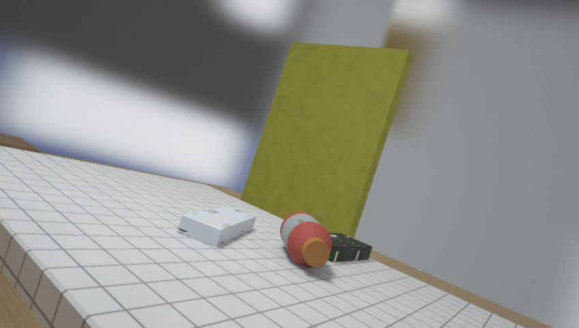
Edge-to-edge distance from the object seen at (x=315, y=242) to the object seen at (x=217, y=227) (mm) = 47 mm
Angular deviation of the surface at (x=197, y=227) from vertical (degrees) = 0°
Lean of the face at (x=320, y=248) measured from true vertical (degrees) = 0°
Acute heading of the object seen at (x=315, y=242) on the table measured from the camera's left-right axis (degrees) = 81°
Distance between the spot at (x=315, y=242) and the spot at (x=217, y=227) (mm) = 111 mm
